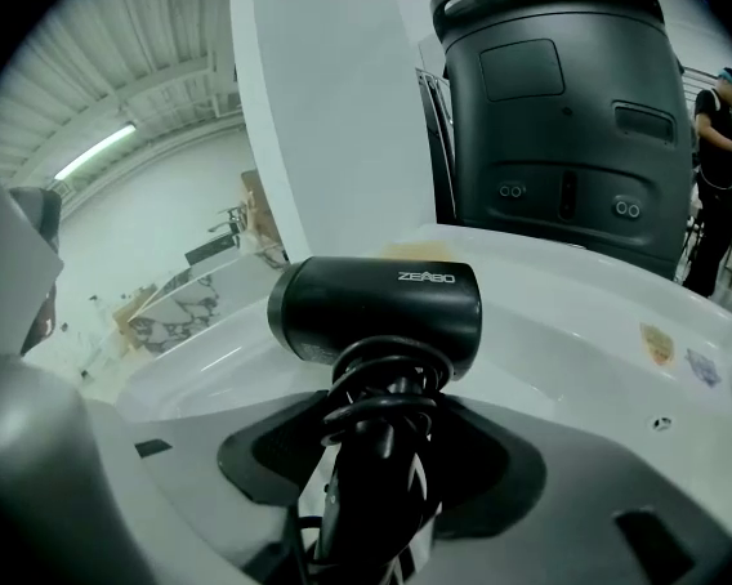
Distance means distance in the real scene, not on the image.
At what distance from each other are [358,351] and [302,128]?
0.774 ft

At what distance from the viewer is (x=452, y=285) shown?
0.316ft

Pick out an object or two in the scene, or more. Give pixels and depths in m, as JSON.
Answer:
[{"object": "hair dryer", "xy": [375, 308], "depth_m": 0.099}]

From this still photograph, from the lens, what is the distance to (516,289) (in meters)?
0.15

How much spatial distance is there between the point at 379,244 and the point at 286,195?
0.14m

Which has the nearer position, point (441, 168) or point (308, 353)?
point (308, 353)

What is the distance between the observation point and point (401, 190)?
273mm

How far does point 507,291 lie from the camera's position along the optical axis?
150 mm

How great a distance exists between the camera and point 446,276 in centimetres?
9.9

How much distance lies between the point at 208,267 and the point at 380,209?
2.550 ft

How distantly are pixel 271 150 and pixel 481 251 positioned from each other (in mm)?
277

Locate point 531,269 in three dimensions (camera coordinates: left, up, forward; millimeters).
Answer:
(-163, 23, 153)

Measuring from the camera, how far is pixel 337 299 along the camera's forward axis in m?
0.10

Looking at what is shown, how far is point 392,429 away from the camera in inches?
3.12

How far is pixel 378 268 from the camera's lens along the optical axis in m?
0.11

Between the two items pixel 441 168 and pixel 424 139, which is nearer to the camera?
pixel 424 139

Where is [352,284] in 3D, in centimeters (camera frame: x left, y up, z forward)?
(0.7, 0.4, 10.4)
